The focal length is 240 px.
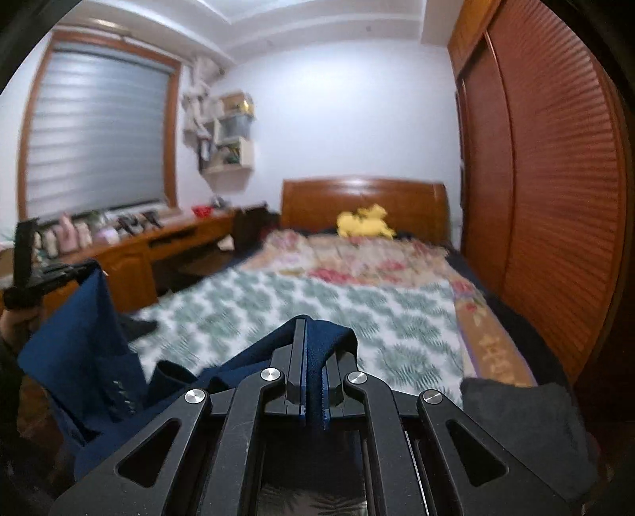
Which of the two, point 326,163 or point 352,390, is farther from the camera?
point 326,163

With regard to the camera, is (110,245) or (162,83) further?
(162,83)

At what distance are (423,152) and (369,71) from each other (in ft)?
3.072

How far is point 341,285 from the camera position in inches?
45.59

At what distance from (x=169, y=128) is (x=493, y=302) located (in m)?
2.621

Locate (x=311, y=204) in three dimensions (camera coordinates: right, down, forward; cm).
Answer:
(1.0, -52.6, 213.8)

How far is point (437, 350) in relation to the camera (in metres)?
0.613

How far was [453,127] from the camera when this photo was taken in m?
1.635

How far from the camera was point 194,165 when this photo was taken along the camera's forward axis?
7.001 ft

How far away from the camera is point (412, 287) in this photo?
1.066m

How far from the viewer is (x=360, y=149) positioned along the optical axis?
77.60 inches

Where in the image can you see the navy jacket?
[83,349]

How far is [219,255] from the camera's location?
1878 mm

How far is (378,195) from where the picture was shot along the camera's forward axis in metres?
1.951

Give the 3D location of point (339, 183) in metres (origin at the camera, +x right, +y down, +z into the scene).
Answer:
(0.254, -0.709, 2.067)

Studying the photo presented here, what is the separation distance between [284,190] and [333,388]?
228.0 centimetres

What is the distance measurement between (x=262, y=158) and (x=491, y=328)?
2.315 metres
